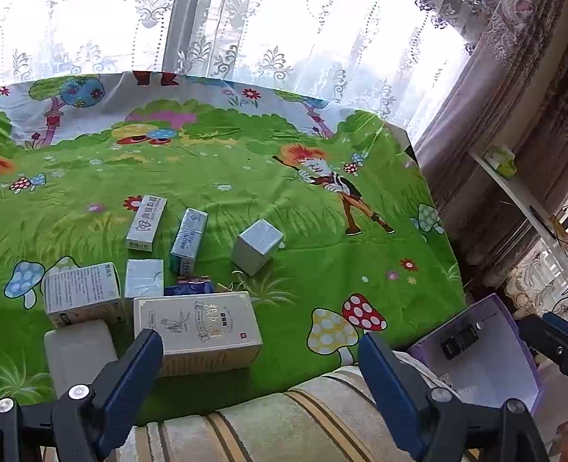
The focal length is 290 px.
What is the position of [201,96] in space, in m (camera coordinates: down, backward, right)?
(-0.299, -0.577, -0.175)

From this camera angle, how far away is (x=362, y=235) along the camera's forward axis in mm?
442

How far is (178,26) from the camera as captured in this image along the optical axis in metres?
0.546

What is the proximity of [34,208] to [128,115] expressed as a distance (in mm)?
300

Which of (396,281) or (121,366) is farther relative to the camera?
(396,281)

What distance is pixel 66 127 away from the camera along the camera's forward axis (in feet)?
1.352

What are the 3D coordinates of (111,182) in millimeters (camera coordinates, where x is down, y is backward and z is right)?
(-71, -349, -236)

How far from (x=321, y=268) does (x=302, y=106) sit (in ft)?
1.641

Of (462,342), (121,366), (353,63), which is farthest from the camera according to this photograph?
(353,63)

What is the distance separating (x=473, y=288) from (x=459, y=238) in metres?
0.338

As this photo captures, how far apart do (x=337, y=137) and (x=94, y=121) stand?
525mm

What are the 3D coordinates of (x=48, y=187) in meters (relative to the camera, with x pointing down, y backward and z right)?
(-0.068, -0.304, -0.322)

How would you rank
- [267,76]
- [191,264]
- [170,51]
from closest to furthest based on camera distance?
1. [191,264]
2. [170,51]
3. [267,76]

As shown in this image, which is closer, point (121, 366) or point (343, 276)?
point (121, 366)

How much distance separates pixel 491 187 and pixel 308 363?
1.694m

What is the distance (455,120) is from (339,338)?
957 millimetres

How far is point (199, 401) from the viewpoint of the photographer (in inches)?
8.08

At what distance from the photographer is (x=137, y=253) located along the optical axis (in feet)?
0.940

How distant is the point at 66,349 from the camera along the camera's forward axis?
0.169 metres

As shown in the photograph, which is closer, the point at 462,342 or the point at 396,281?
the point at 396,281

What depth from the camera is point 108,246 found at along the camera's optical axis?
10.96 inches

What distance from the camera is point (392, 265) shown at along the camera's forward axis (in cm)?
41.5

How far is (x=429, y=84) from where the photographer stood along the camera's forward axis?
0.896 m
